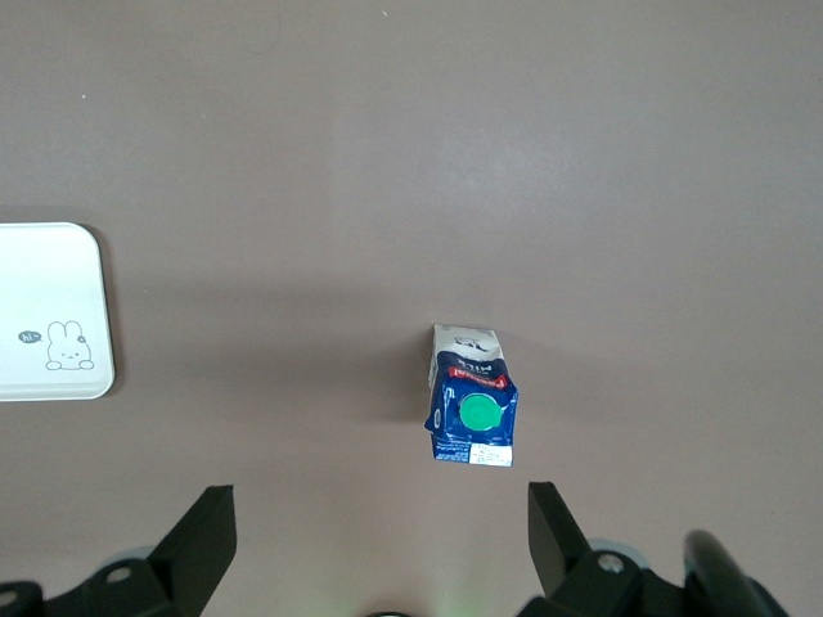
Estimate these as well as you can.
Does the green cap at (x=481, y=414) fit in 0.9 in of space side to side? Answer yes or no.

no

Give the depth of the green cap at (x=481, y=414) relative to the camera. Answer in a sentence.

The green cap at (x=481, y=414) has a depth from the camera of 43 cm.

